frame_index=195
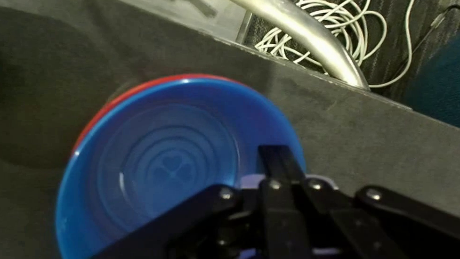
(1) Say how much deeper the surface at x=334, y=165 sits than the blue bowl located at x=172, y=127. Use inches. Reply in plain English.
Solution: Close to 2.0 in.
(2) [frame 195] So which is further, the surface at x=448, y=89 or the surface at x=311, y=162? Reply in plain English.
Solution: The surface at x=448, y=89 is further.
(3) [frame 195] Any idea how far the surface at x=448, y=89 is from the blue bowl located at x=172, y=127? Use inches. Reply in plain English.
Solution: Around 24.3 in, point to point.
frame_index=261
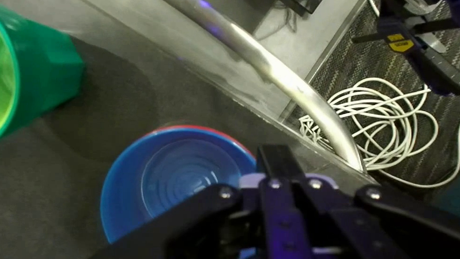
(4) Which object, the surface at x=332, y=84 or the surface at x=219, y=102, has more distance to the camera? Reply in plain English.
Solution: Probably the surface at x=332, y=84.
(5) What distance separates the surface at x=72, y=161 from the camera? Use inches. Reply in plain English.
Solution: About 11.3 in.
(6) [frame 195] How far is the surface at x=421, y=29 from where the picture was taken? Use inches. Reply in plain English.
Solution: 48.7 in.
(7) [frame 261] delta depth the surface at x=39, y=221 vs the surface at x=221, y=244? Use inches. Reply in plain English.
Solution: Around 6.9 in, I think.
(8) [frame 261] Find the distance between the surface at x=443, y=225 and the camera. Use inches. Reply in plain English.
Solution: Roughly 4.2 in from the viewpoint.
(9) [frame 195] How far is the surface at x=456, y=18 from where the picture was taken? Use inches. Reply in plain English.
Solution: I'd estimate 49.6 in.
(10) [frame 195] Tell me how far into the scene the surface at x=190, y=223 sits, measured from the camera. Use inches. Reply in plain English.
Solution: Approximately 4.0 in.
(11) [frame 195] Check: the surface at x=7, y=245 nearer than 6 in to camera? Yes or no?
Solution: No
